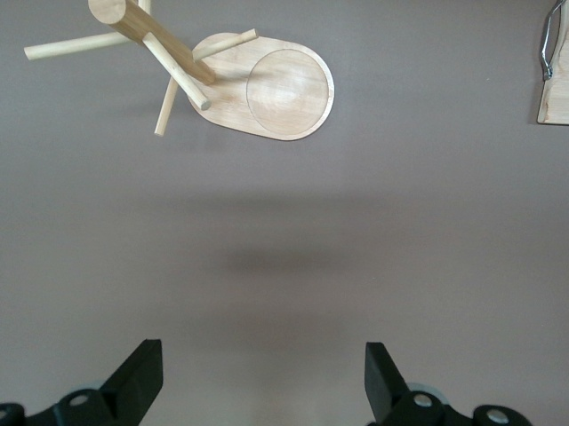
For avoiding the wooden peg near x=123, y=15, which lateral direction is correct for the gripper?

right

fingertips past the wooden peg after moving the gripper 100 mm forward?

yes

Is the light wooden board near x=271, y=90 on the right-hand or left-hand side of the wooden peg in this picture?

right

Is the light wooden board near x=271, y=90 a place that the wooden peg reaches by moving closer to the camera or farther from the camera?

farther

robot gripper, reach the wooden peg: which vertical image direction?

up

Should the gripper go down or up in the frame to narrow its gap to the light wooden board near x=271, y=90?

up

